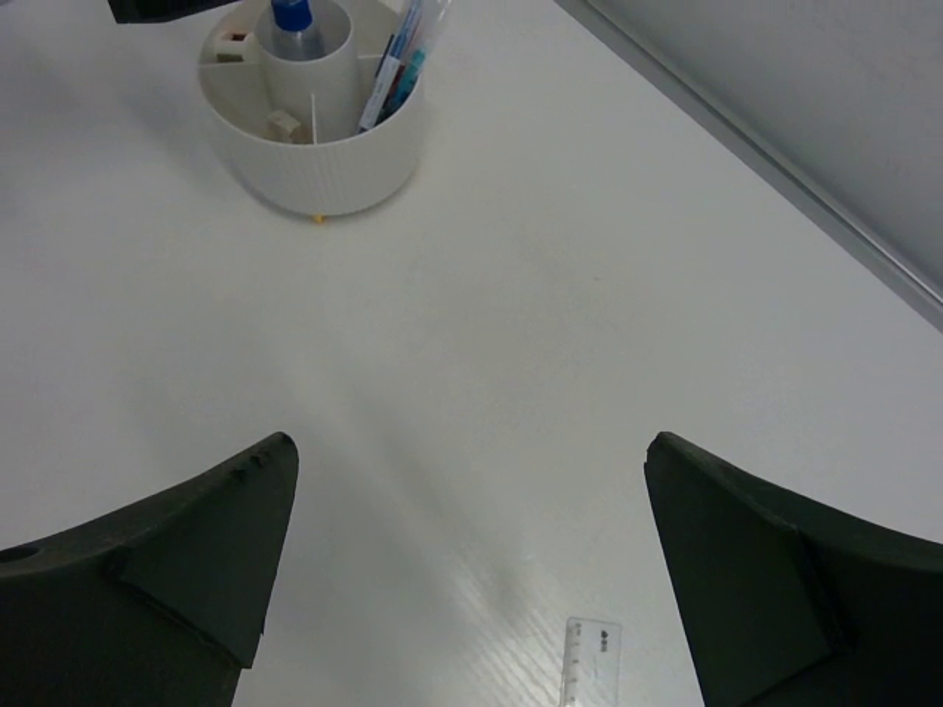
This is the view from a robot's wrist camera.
the blue cap offset from gripper (L/R) ... 10.6cm left
gripper approach distance the ruler ... 2.1cm
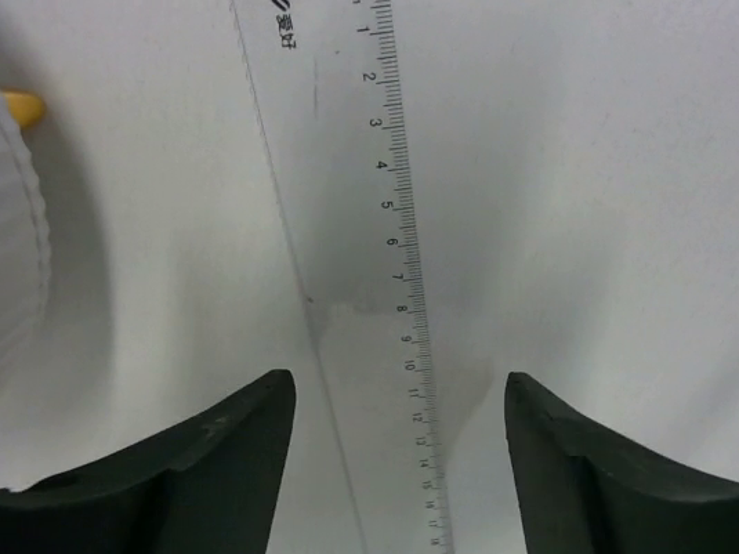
the ruler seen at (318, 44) offset from gripper (L/R) ... 1.7cm left
gripper approach distance the ruler ... 4.2cm
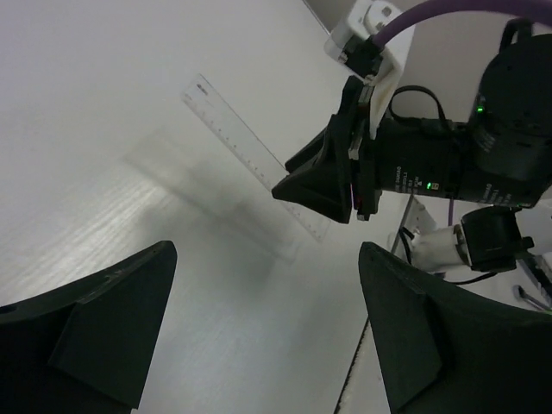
the ruler offset from gripper (L/R) ... 8.0cm left
gripper approach distance the ruler ... 25.2cm
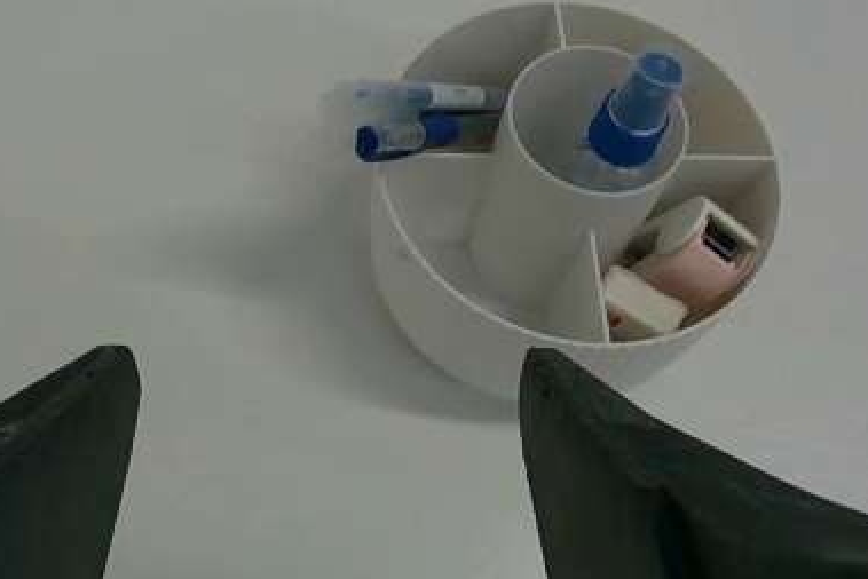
the small blue-capped bottle seen at (614, 156) offset from gripper (L/R) ... 8.9cm right
gripper approach distance the small blue-capped bottle seen at (614, 156) ... 13.0cm
